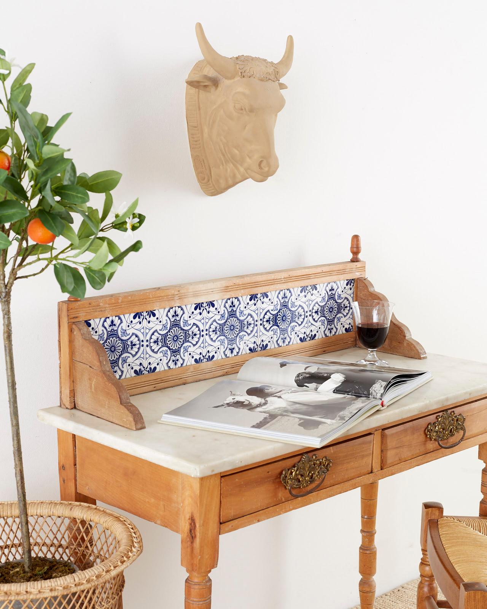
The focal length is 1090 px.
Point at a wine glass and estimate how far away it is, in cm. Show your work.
Location: (373, 327)
Endpoints: (372, 300), (373, 364)
Size in pixels = √((373 − 372)² + (364 − 300)²) = 64 px
True size ≈ 14.7 cm
Depth = focal length × true size / size in pixels = 1090 × 14.7 / 64 = 250.4 cm
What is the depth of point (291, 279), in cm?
262.9
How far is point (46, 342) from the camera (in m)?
2.333
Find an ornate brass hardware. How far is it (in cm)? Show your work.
Location: (306, 474)
Endpoints: (285, 486), (330, 459)
Size in pixels = √((330 − 285)² + (486 − 459)²) = 52 px
True size ≈ 10.1 cm
Depth = focal length × true size / size in pixels = 1090 × 10.1 / 52 = 211.7 cm
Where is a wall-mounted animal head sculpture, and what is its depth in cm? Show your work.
Location: (233, 115)
Endpoints: (226, 190), (240, 55)
Size in pixels = √((240 − 226)² + (190 − 55)²) = 136 px
True size ≈ 30.0 cm
Depth = focal length × true size / size in pixels = 1090 × 30.0 / 136 = 240.4 cm
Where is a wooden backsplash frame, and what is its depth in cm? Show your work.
Location: (204, 370)
Endpoints: (61, 364), (383, 297)
Size in pixels = √((383 − 61)² + (364 − 297)²) = 329 px
True size ≈ 71.5 cm
Depth = focal length × true size / size in pixels = 1090 × 71.5 / 329 = 236.9 cm
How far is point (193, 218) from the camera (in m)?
2.547
